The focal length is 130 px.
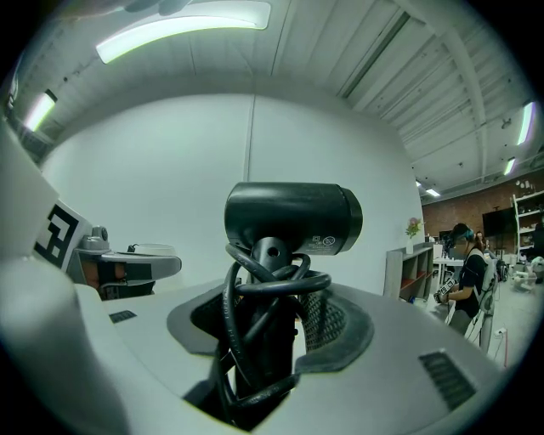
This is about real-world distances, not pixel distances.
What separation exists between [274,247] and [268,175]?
0.60m

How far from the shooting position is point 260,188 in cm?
11.4

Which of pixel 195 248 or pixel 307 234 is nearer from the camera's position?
pixel 307 234

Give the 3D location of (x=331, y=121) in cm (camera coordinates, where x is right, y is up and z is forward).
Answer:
(48.2, 75.4, 84.5)

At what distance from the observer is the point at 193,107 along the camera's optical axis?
64.0 cm

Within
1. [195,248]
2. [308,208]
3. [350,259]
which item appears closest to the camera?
[308,208]

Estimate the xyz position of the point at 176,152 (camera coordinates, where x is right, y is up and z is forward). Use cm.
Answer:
(-52.6, 35.0, 57.6)

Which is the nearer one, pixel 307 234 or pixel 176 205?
pixel 307 234

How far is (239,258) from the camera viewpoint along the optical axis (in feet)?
0.30

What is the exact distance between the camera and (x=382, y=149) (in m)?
0.95

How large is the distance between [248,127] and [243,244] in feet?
2.65

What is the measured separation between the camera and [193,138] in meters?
0.61

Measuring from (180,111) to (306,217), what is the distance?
3.552ft

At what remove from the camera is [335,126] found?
2.774ft

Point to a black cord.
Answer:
(254, 279)

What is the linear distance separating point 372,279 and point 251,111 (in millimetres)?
1398

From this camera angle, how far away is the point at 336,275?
0.64m

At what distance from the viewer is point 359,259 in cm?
68.7
